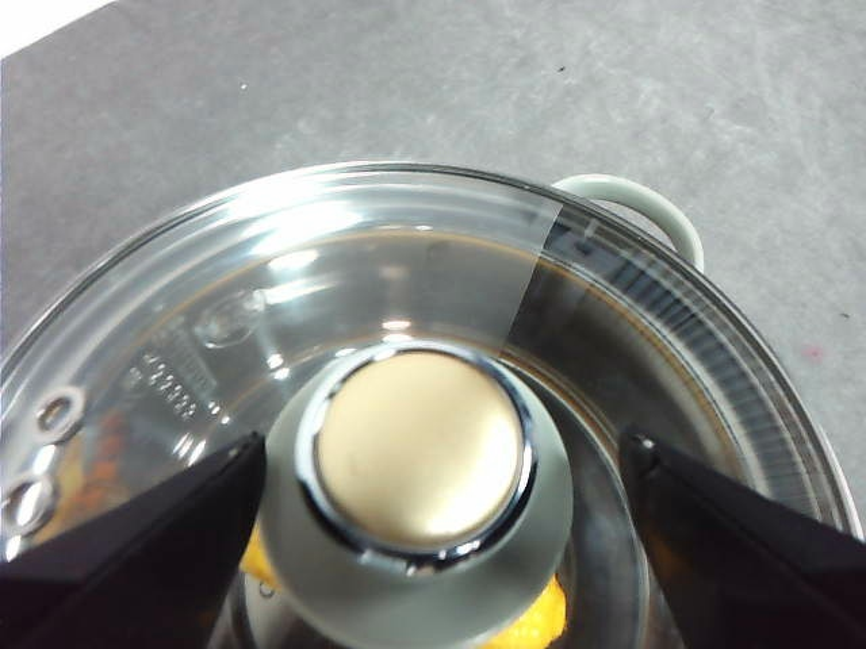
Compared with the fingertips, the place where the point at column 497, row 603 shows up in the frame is lower.
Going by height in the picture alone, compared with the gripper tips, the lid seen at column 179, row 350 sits higher.
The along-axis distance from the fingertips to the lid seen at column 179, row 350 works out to 74 mm.
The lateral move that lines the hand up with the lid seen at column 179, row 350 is 88 mm left.
